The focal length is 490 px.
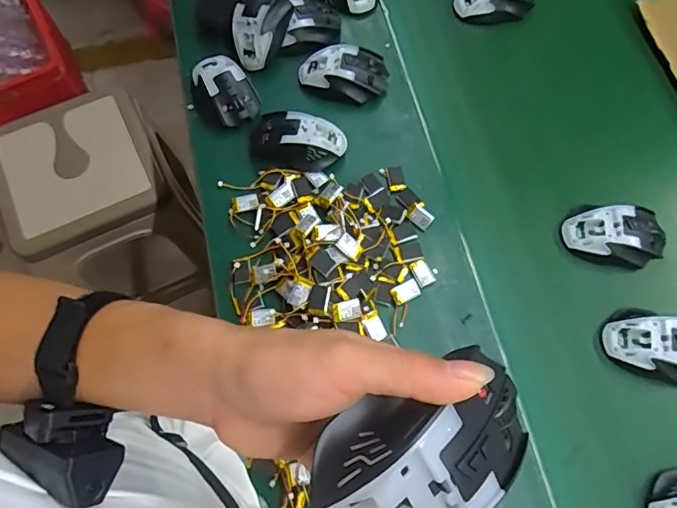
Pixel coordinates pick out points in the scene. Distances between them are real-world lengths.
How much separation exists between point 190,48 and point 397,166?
344mm

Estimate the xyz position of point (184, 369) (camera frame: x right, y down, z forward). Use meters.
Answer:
(-0.073, 0.054, 0.232)

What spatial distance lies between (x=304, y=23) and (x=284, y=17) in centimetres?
3.9

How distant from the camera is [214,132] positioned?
0.66 m

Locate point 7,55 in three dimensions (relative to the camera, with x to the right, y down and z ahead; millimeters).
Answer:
(-816, -489, 1211)

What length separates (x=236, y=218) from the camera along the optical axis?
1.990 ft

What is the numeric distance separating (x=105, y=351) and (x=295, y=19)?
56.2cm

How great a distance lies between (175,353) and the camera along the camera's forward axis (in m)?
0.24

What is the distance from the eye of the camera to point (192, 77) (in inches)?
26.29

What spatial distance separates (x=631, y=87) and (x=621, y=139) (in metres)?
0.09

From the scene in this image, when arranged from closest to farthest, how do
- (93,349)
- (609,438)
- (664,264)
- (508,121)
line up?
1. (93,349)
2. (609,438)
3. (664,264)
4. (508,121)

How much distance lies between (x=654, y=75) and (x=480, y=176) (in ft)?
1.00

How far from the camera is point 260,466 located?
19.71 inches

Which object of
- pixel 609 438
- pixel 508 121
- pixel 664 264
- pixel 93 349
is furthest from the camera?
pixel 508 121

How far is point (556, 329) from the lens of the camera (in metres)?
0.57

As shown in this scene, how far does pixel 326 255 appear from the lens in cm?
53.8

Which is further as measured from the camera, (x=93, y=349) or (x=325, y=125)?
(x=325, y=125)

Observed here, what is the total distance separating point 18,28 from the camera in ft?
4.26

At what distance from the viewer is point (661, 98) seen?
2.225 ft

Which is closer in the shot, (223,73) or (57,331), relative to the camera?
(57,331)

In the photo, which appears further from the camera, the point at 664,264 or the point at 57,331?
the point at 664,264

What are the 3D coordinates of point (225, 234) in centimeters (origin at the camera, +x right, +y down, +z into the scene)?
(-13.9, -2.4, 60.7)

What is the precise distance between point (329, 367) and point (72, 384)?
15.6cm
